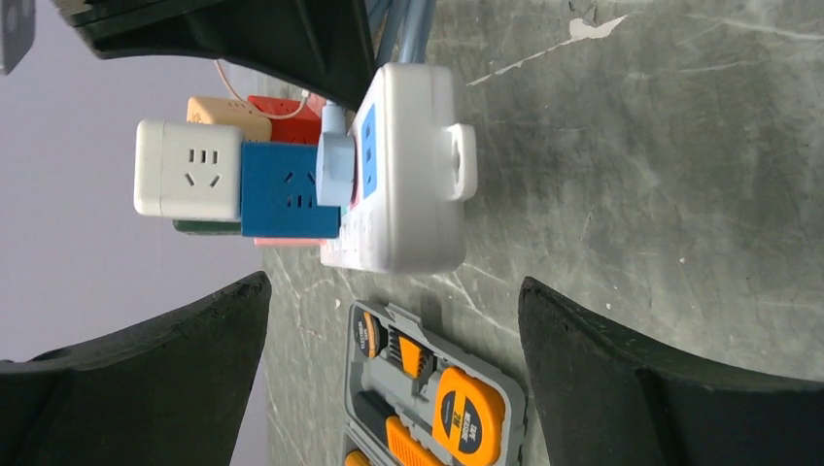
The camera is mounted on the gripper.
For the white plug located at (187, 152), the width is 6.0 centimeters.
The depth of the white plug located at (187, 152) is 25.1 centimeters.
